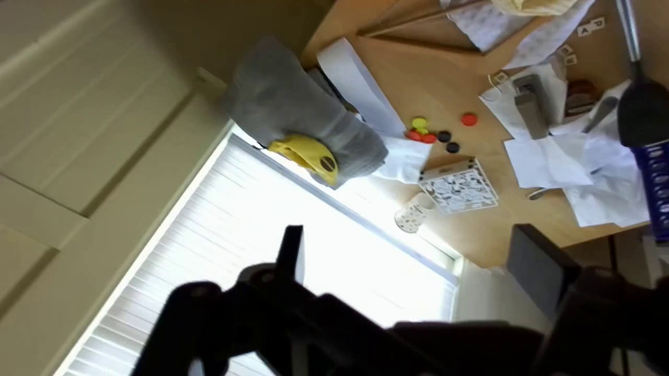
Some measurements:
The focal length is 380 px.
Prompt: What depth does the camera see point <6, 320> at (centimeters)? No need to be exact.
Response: 64 cm

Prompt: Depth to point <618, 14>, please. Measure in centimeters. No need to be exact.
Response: 61 cm

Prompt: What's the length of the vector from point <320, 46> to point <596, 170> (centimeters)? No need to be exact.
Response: 66 cm

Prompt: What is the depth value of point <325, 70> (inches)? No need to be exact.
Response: 32 in

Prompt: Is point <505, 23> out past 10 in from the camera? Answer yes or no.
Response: yes

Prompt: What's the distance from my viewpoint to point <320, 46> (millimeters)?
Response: 820 mm

